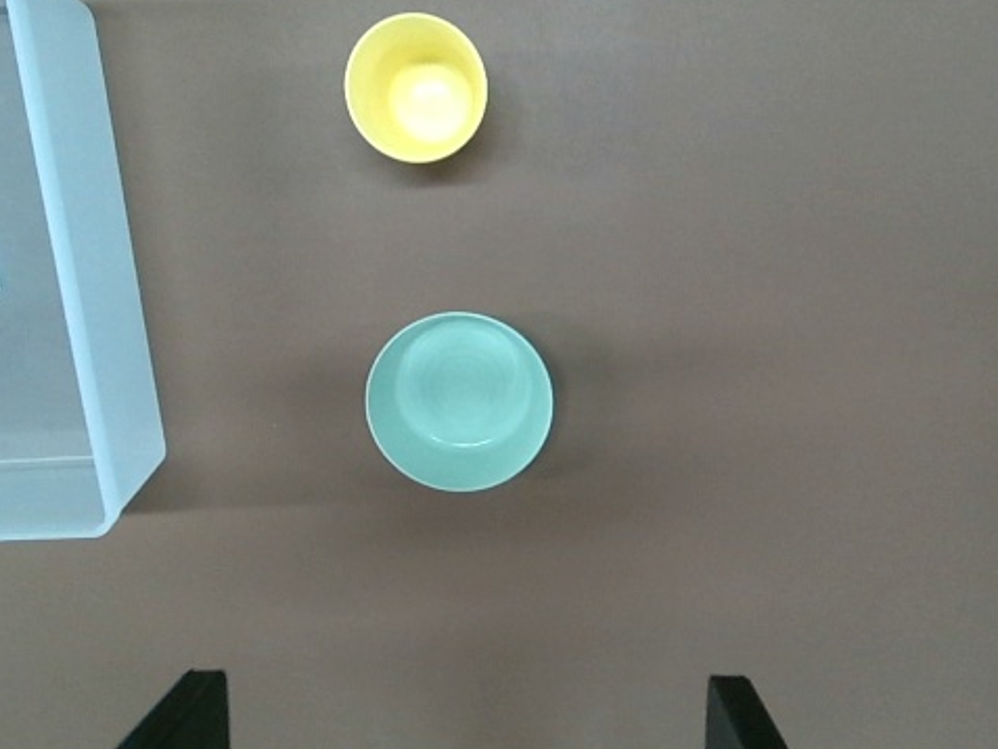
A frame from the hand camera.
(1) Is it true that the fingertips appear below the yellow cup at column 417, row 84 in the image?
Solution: Yes
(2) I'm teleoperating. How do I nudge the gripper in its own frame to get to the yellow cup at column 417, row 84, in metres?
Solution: Left by 0.057 metres, up by 0.218 metres, forward by 0.364 metres
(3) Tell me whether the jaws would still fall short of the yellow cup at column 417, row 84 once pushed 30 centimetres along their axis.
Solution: Yes
